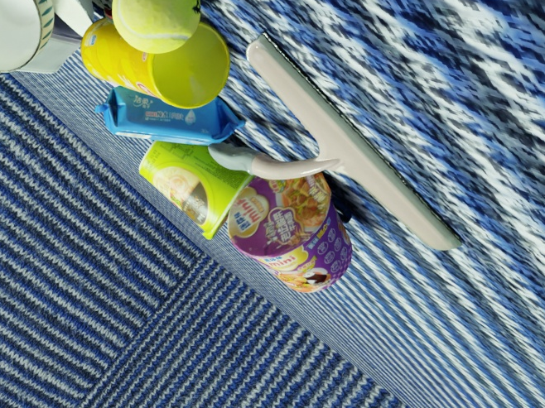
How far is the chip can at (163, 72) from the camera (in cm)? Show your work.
Edge pixels: (81, 59), (230, 66)
Actual span across the line of sight ≈ 13.7 cm
Span in the image = √((230 − 81)² + (66 − 59)²) = 149 px
Focal length ≈ 760 px
Depth = focal length × actual span / span in the image = 760 × 13.7 / 149 = 69.9 cm
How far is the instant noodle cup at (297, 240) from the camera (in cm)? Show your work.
Edge pixels: (227, 232), (347, 233)
Actual span across the line of sight ≈ 12.2 cm
Span in the image = √((347 − 227)² + (233 − 232)²) = 120 px
Depth = focal length × actual span / span in the image = 760 × 12.2 / 120 = 77.3 cm
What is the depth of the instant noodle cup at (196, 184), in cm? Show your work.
Edge pixels: (145, 153), (230, 208)
Actual span across the line of sight ≈ 12.4 cm
Span in the image = √((230 − 145)² + (208 − 153)²) = 101 px
Depth = focal length × actual span / span in the image = 760 × 12.4 / 101 = 93.3 cm
